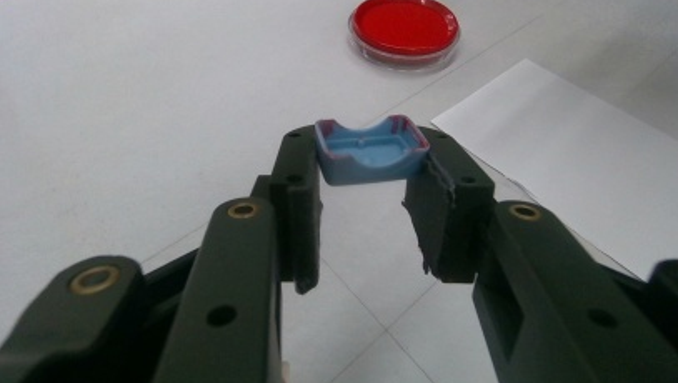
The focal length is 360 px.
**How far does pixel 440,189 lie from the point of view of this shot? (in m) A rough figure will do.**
About 0.08 m.

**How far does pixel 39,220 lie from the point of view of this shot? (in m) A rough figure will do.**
About 0.17 m.

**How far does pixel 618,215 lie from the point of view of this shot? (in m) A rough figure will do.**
About 0.18 m.

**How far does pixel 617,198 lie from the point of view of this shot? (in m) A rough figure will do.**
About 0.19 m.

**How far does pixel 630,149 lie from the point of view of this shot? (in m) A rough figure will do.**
About 0.21 m.

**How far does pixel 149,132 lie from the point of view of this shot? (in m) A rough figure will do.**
About 0.21 m.

